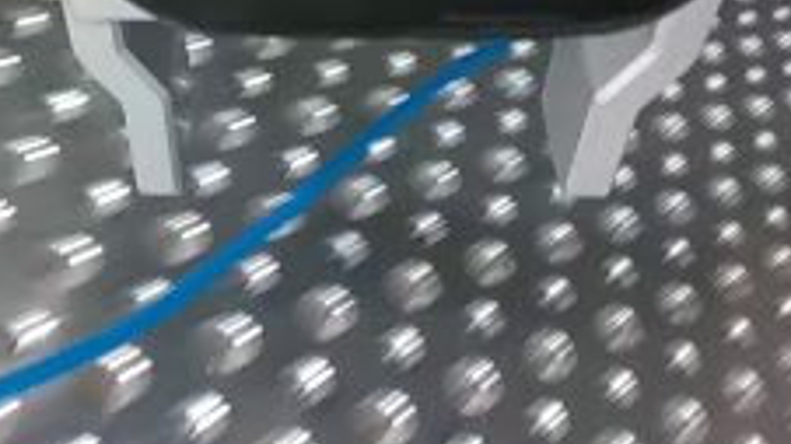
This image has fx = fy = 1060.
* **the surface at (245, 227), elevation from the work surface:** 0.0 cm
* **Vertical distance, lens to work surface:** 13.5 cm
